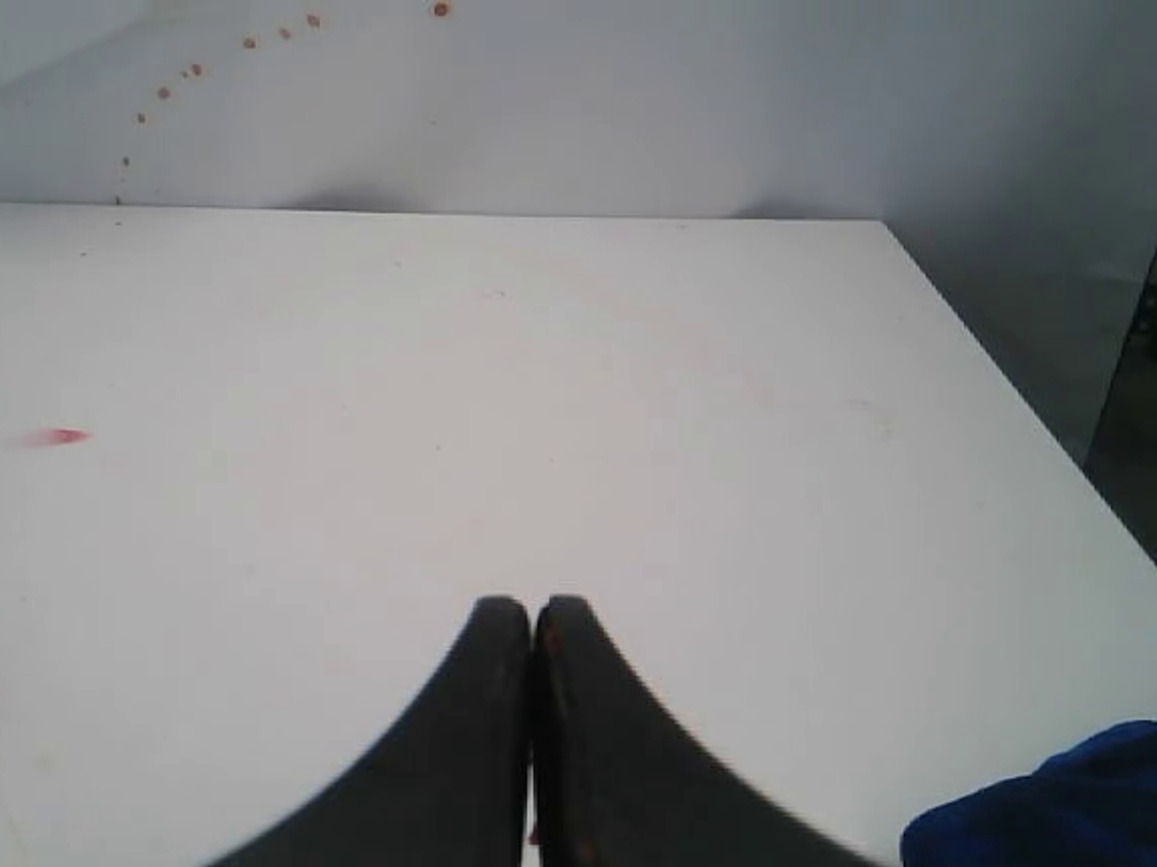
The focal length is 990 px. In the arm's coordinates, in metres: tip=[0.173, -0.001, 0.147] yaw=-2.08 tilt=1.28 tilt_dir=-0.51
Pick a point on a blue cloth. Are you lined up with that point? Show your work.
Blue cloth: pixel (1061, 855)
Spot straight below the gripper: below the picture
Offset right in the picture ≈ 0.163 m
Offset up in the picture ≈ 0.081 m
Picture right, in the arm's axes = (cos(yaw), sin(yaw)) = (cos(-2.08), sin(-2.08)) = (-0.487, -0.873)
Picture up, in the arm's axes = (-sin(yaw), cos(yaw)) = (0.873, -0.487)
Move = offset right × picture right + offset up × picture up = 0.163 × (-0.487, -0.873) + 0.081 × (0.873, -0.487) = (-0.009, -0.182) m
New position = tip + move = (0.173, -0.001) + (-0.009, -0.182) = (0.164, -0.183) m
Length of the move = √((-0.009)² + (-0.182)²) = 0.182 m
Lined up (within 0.02 m)? 0.182 ≥ 0.02, so no
